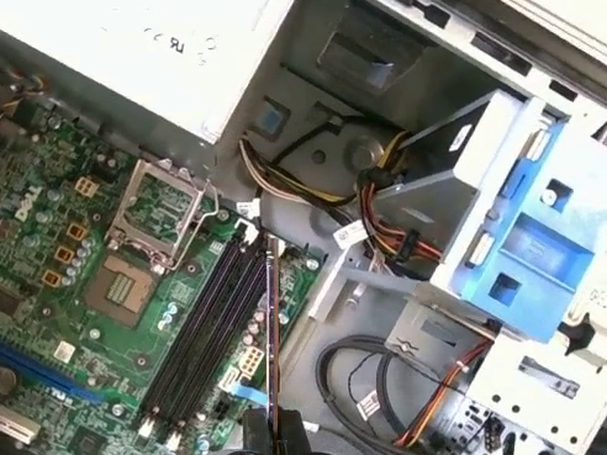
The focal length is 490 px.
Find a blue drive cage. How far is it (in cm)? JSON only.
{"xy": [557, 200], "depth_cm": 19.9}
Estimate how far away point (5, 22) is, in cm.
19.2
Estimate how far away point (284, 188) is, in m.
0.342
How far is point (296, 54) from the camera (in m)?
0.309
